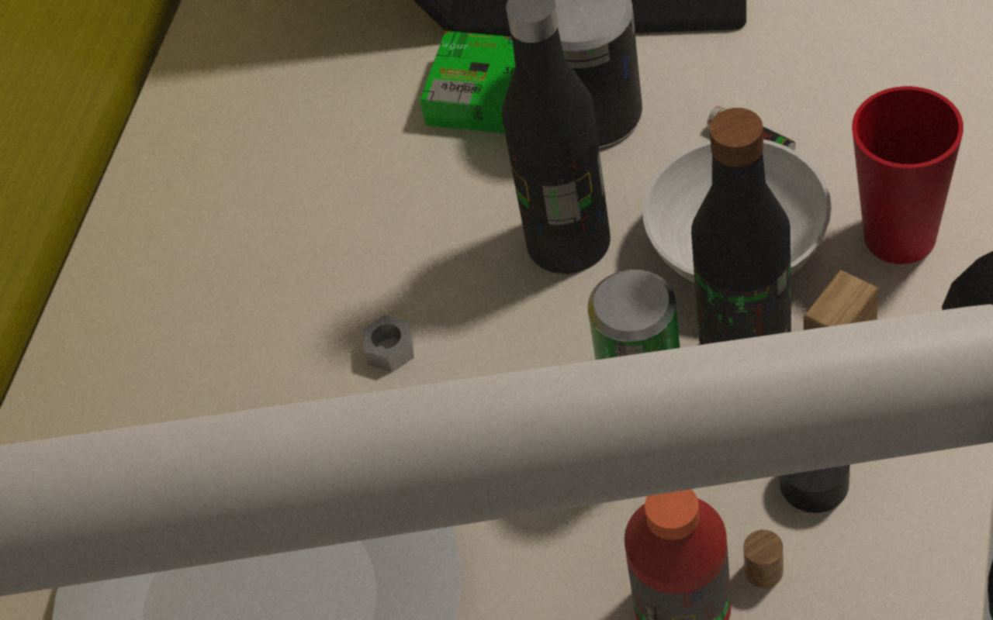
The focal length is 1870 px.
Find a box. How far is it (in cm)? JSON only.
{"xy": [468, 82], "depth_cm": 138.7}
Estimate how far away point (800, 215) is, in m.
1.29
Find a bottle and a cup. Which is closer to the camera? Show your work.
Bottle: at (678, 559), depth ≈ 105.2 cm
Cup: at (904, 190), depth ≈ 119.8 cm
Comparison: 105.2 < 119.8
Closer: bottle
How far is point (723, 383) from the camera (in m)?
0.72
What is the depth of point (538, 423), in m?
0.71
